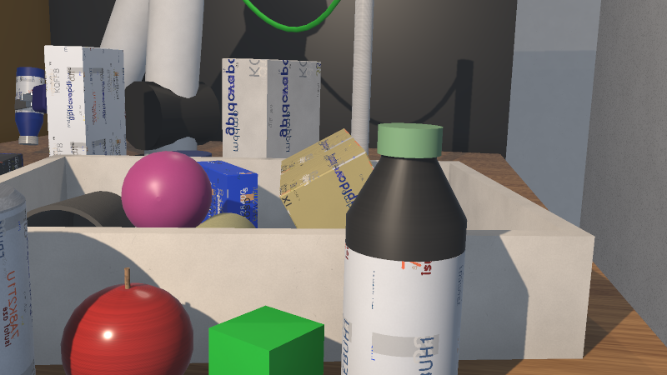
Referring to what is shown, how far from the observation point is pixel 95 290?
35.6 cm

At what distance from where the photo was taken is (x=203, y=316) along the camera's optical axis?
363 millimetres

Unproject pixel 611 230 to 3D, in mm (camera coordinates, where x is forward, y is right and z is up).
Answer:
(1132, 489, -75)

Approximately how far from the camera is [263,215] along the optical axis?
0.65 metres

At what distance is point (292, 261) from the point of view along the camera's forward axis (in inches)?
14.21

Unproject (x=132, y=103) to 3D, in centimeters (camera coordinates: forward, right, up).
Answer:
(86.9, -26.7, 11.2)

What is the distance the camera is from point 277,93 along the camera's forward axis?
692mm

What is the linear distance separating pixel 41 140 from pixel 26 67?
278 millimetres

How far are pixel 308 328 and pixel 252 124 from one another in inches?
16.03

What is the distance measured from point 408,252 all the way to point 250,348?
8.6 cm

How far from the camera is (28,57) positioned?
4.463 ft

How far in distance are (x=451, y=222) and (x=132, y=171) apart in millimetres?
235

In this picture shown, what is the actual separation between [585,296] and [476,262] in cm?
7.0

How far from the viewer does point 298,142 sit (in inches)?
28.90

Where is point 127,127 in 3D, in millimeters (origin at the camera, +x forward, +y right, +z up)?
(883, -279, 82)

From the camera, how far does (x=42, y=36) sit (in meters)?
1.40

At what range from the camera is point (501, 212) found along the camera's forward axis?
19.41 inches
